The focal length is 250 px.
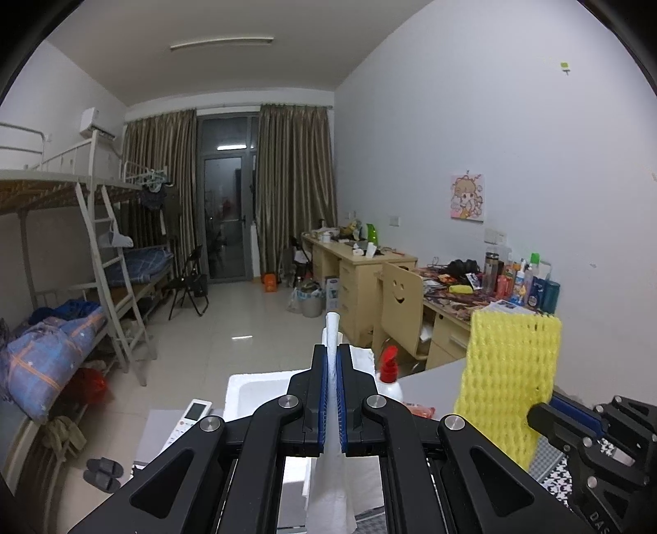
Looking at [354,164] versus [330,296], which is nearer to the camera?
[330,296]

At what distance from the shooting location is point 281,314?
105.43 inches

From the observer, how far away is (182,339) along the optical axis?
2064mm

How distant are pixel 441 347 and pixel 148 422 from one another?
3.586 feet

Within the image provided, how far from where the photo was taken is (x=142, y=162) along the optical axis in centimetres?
263.0

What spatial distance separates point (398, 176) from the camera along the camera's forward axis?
2125 millimetres

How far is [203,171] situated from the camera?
124.61 inches

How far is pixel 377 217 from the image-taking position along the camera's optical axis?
258.6 centimetres

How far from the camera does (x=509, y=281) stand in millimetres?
1062

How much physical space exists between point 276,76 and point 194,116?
131.8 cm

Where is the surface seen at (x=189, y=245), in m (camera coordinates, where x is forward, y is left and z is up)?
(3.216, 2.041, 0.582)

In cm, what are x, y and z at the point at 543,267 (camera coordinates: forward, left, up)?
(93.2, -106.6, 9.5)

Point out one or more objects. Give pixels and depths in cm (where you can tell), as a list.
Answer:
- red-capped bottle (388, 370): 33.9 cm
- white paper sheet (331, 329)
- white foam box (255, 386): 31.9 cm
- yellow sleeve (509, 370): 11.6 cm
- remote control (195, 411): 41.0 cm

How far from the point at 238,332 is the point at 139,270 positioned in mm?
1520

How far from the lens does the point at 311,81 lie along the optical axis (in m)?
2.856

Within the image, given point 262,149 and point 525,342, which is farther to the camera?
point 262,149

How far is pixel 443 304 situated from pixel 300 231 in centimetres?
297.0

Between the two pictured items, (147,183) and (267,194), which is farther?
(267,194)
